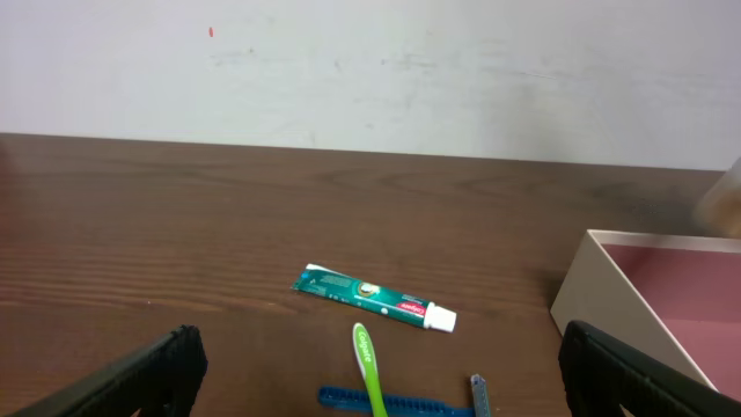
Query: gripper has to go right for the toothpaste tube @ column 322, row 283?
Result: no
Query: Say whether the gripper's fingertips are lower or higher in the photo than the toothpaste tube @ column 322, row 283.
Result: The gripper's fingertips are lower in the photo.
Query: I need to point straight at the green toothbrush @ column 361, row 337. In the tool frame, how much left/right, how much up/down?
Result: Aligning the claw with the green toothbrush @ column 361, row 337 in the end effector's frame takes 0.8 cm left and 13.6 cm down.
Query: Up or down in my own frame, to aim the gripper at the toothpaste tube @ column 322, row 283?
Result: In the gripper's own frame, pointing straight at the toothpaste tube @ column 322, row 283 requires the gripper to move down.
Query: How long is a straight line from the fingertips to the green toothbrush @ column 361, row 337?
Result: The fingertips are 19.5 cm from the green toothbrush @ column 361, row 337.
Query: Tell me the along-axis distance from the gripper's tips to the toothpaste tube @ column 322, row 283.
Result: Looks like 20.0 cm.
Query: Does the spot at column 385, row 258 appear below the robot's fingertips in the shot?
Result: No.
